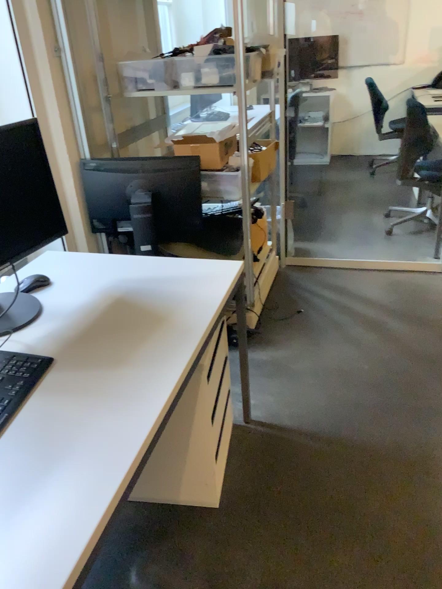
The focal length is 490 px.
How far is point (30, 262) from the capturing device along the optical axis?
186 centimetres

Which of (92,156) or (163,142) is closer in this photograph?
(92,156)

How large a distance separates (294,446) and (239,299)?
101 cm

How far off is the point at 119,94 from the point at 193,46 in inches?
19.9

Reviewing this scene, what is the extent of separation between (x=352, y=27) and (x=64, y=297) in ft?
7.09

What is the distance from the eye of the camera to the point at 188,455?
62.5 inches

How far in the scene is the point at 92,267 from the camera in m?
1.76

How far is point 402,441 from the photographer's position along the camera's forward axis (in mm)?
1881

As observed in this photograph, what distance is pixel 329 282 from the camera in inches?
122

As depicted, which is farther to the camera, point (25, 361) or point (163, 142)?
point (163, 142)

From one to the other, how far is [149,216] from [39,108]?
0.66m

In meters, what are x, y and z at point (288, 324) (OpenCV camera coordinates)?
(0.37, 0.20, 2.72)

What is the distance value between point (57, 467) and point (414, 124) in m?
3.31

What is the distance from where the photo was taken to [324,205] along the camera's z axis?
4398mm

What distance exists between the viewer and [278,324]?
2.72 meters

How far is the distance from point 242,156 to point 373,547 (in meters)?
1.71

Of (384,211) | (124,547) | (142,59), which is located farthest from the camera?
(384,211)

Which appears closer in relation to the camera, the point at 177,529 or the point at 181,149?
the point at 177,529

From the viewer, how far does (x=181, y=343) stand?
1290 mm

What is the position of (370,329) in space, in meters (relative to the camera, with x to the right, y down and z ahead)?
(0.80, 0.22, 2.60)

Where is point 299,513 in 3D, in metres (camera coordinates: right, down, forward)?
(0.26, 0.75, 1.64)

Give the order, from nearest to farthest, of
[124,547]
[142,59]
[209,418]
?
1. [124,547]
2. [209,418]
3. [142,59]

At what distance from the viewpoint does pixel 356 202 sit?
4.43 m
